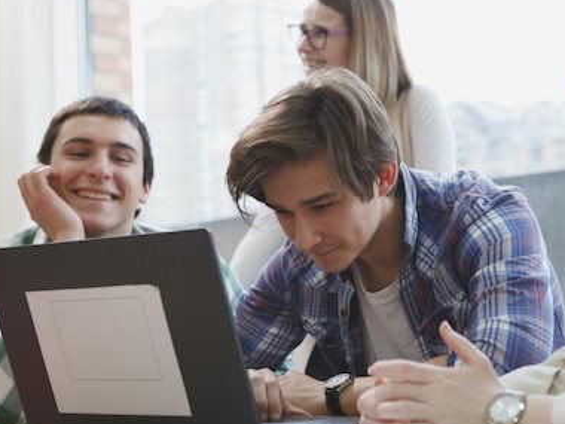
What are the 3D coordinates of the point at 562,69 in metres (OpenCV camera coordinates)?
(0.72, -0.37, 2.62)

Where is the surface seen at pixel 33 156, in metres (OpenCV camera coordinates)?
(-0.90, -0.20, 3.84)

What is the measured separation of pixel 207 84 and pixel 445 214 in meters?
2.03

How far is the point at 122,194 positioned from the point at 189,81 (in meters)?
1.39

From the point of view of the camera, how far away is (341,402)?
158 cm

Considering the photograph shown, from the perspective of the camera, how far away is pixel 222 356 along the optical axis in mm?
1229

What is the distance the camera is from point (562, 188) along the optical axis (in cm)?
265

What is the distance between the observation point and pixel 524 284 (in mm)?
1634

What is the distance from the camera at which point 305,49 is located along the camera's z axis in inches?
108

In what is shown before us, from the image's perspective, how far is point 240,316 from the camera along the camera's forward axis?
1998 mm

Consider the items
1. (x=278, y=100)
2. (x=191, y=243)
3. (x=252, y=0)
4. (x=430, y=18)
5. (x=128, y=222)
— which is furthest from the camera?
(x=252, y=0)

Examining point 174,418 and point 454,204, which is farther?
point 454,204

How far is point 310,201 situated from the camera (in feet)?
5.51

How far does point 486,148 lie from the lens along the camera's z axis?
2830 mm

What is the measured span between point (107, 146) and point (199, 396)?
4.19ft

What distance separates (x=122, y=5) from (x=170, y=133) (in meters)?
0.59

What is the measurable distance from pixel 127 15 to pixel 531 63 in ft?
6.15

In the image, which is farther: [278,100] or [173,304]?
[278,100]

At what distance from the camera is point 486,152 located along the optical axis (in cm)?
283

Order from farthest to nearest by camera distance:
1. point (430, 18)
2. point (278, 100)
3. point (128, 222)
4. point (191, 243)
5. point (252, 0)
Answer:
point (252, 0)
point (430, 18)
point (128, 222)
point (278, 100)
point (191, 243)

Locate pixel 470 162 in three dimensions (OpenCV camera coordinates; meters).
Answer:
(0.53, -0.14, 2.88)

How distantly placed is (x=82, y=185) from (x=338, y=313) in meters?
0.83

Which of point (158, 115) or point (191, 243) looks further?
point (158, 115)
